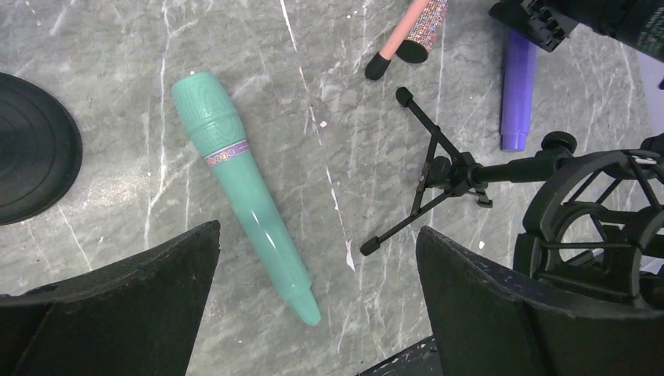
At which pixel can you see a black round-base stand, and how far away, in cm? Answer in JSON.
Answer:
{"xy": [31, 149], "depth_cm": 23.8}

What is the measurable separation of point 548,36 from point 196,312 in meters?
0.390

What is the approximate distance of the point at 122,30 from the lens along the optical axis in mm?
277

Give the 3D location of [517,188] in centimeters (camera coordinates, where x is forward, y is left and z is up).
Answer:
(44.0, -24.4, 0.2)

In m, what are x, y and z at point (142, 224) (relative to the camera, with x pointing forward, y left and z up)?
(0.276, 0.155, -0.028)

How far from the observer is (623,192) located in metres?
0.530

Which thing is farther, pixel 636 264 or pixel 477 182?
pixel 477 182

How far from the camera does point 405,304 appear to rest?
0.368 meters

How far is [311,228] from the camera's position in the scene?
33.1 centimetres

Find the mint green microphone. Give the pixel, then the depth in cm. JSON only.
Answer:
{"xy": [244, 188], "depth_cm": 27.5}

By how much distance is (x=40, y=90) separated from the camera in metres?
0.248

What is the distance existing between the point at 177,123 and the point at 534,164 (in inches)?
11.13

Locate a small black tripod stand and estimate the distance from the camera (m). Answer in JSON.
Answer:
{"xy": [446, 172], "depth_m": 0.300}

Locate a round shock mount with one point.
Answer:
(599,223)

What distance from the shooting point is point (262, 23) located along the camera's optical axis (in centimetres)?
32.2

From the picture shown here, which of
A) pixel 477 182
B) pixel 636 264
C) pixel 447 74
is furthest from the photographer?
pixel 447 74

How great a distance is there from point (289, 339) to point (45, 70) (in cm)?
30.0

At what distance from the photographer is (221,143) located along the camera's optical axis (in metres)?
0.263

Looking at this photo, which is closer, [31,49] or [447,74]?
[31,49]

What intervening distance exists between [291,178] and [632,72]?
61.3 cm

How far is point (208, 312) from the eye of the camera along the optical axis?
292 millimetres
